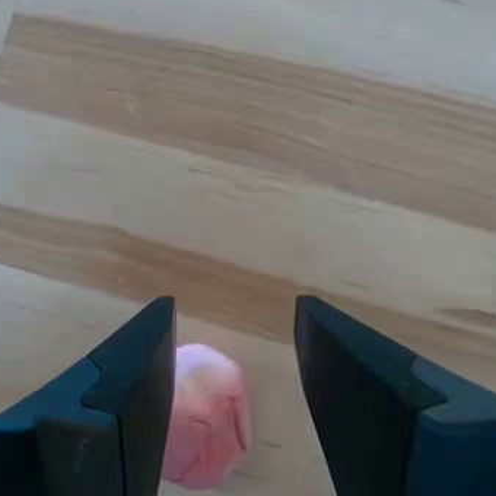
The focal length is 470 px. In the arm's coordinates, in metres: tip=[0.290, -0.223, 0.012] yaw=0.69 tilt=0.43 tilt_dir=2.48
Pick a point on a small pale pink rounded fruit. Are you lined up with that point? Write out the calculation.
Small pale pink rounded fruit: pixel (209, 423)
Where the gripper would land: (243, 306)
Error right in the image ≈ -0.009 m
Error up in the image ≈ -0.030 m
Image right, in the arm's axes = (cos(yaw), sin(yaw)) = (cos(0.69), sin(0.69)) = (0.771, 0.637)
Image up, in the arm's axes = (-sin(yaw), cos(yaw)) = (-0.637, 0.771)
Move = error right · image right + error up · image up = -0.009 · (0.771, 0.637) + (-0.030) · (-0.637, 0.771) = (0.012, -0.029) m
Goal = tip + move = (0.290, -0.223) + (0.012, -0.029) = (0.302, -0.252) m
Length of the move = √(0.012² + (-0.029)²) = 0.031 m
Lined up (within 0.02 m)? 0.031 ≥ 0.02, so no
